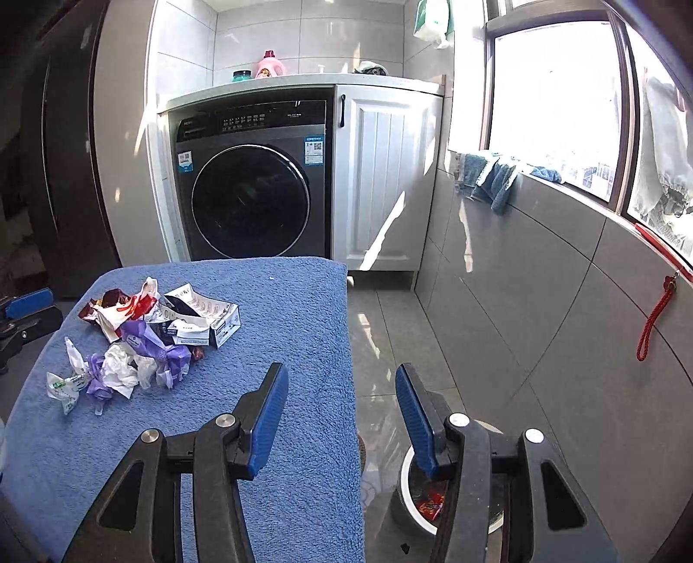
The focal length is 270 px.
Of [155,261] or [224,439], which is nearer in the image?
[224,439]

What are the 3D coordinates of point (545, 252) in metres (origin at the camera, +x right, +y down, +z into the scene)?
(0.408, -0.098, 0.412)

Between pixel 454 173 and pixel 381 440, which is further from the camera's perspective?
pixel 454 173

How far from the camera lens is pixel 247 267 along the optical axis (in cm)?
47.4

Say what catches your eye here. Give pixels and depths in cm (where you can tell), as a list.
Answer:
- red cord (658, 307)
- grey tiled wall (542, 303): 43.4 cm
- white-rimmed bin (409, 498)

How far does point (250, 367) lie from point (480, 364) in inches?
25.33

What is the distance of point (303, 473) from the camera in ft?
0.658

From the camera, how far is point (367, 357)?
927 millimetres

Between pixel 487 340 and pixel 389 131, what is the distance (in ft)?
2.552

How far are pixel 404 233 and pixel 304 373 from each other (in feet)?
3.002

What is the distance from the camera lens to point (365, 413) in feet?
2.448

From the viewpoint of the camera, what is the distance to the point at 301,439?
0.749 ft

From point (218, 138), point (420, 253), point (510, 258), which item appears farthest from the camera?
point (420, 253)

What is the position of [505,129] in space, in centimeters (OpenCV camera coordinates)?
(55.4, -58.5, 63.5)

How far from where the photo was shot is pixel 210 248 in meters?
1.004

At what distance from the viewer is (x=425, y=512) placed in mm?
440

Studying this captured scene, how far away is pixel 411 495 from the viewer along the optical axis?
1.559 ft

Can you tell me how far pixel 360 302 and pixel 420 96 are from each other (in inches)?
35.32
